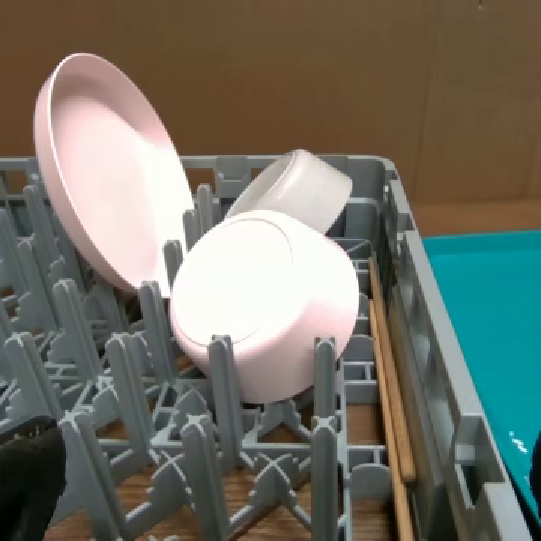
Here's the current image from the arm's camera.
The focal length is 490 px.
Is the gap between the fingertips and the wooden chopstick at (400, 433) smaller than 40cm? yes
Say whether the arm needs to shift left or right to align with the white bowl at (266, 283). left
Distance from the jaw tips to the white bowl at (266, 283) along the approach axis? around 16.6cm
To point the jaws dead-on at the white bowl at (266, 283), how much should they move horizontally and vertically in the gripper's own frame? 1.8cm left, 5.1cm down
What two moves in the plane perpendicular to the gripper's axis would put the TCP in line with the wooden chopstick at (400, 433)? 5.5cm right, 12.4cm down
